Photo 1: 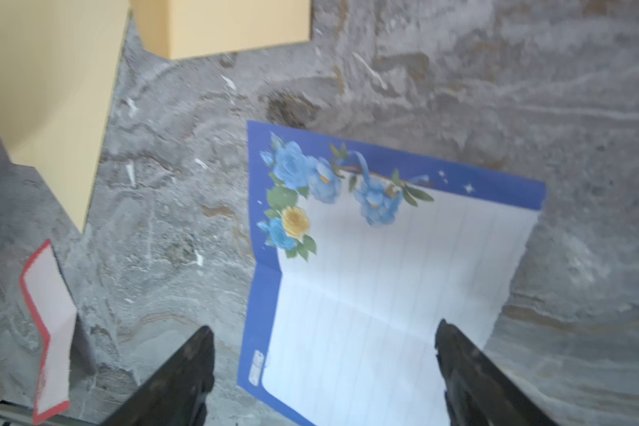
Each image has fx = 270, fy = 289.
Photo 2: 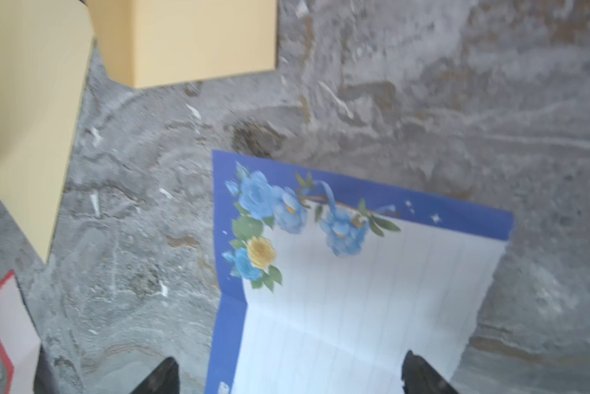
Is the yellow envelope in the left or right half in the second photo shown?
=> left
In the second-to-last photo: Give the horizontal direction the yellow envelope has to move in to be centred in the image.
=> right
